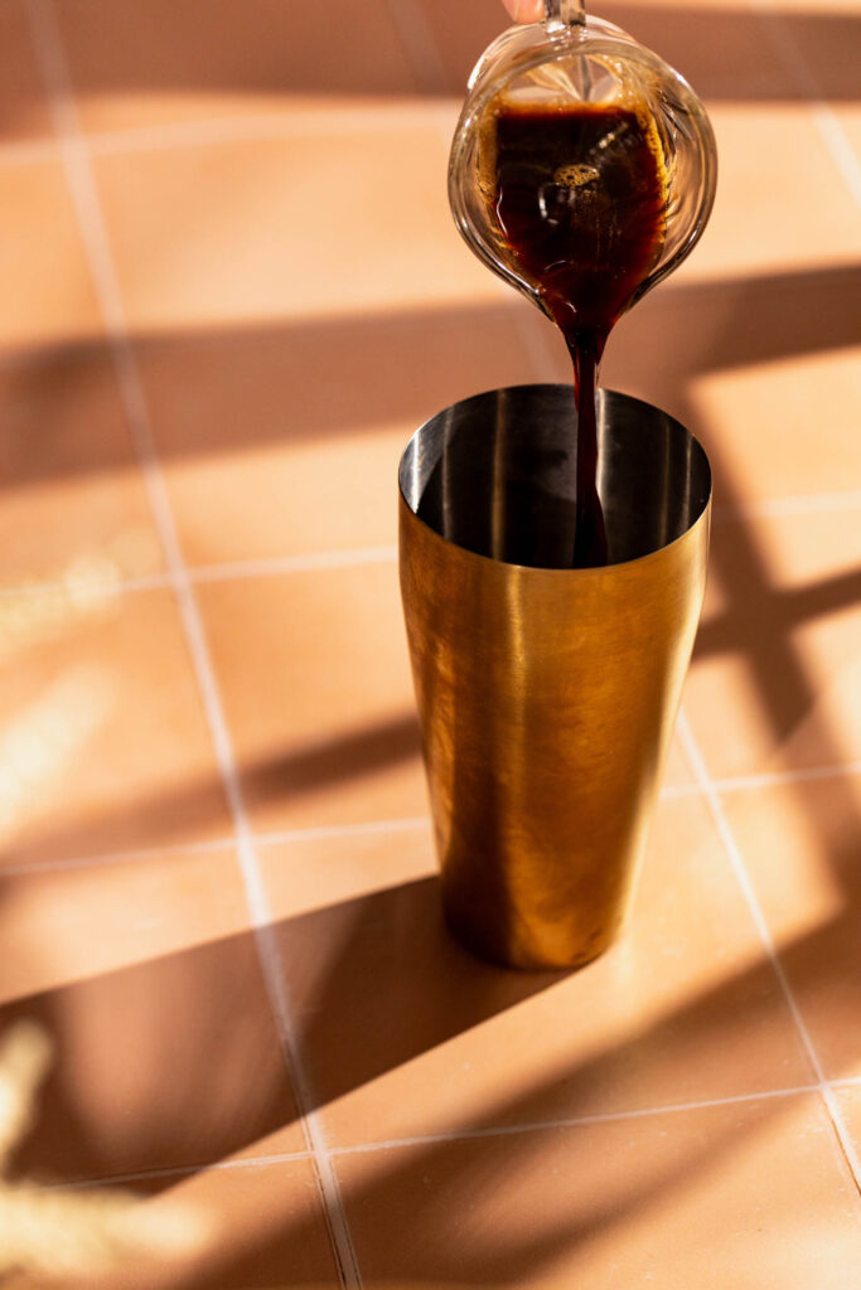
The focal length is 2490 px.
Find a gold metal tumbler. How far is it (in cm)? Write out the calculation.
Position in the image: (545, 659)
Edges: (535, 964), (555, 386)
Size in pixels = √((555 - 535)² + (964 - 386)²) = 578 px
True size ≈ 16.5 cm
Distance = focal length × true size / size in pixels = 2490 × 16.5 / 578 = 71.1 cm
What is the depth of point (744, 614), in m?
0.885
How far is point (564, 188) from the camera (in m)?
0.611
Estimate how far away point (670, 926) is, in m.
0.782
